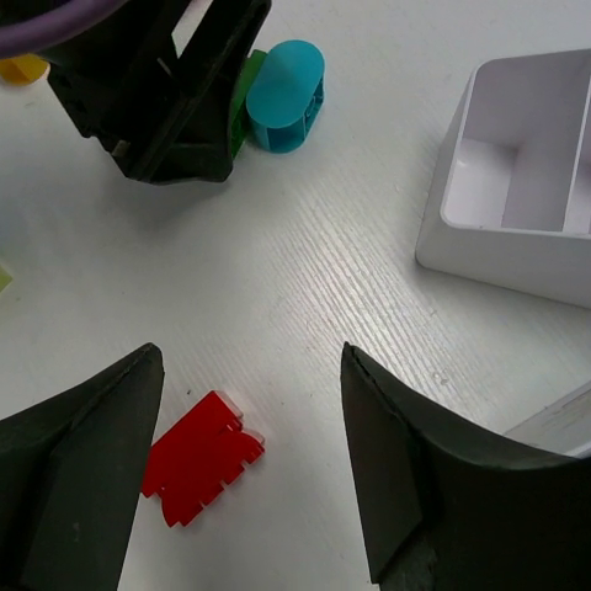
If I poke the white plastic divided tray at (x=542, y=259) on its right side, will it slide toward the centre of the photo?
=> Yes
Measuring x from the photo's centre, increasing to the left, is the white plastic divided tray at (x=542, y=259)'s horizontal error negative or positive?
=> Negative
